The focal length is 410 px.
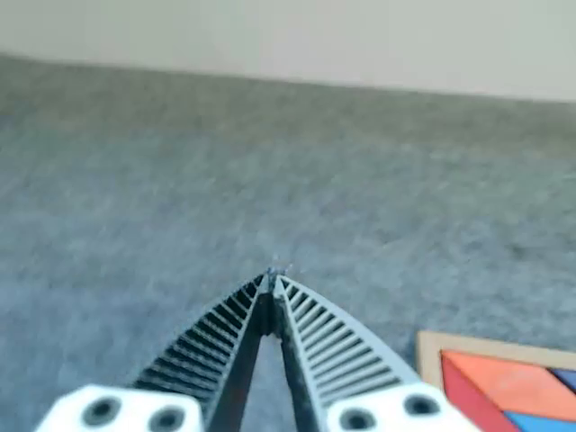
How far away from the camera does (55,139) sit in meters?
0.343

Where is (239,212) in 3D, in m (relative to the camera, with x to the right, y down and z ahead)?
(-0.033, -0.001, 0.282)

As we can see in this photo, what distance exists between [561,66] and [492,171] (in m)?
0.169

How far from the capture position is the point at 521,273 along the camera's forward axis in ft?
0.830

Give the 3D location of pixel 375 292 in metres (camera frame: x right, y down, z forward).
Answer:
(0.052, 0.045, 0.239)

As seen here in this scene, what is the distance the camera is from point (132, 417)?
0.070 m

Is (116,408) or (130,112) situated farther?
(130,112)

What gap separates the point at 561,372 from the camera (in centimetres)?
20.0

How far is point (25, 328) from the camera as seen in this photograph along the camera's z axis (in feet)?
0.704

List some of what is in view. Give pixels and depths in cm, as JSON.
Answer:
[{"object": "tray", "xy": [430, 344], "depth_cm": 20.8}]

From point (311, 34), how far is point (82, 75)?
0.806 ft

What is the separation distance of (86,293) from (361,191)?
195 mm

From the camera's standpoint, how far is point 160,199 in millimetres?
290

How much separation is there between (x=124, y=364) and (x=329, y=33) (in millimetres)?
351

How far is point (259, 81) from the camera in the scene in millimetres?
434

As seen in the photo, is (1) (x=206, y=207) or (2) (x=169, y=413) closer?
(2) (x=169, y=413)

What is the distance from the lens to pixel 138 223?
272 millimetres

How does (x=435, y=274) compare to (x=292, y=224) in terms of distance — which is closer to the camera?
(x=435, y=274)
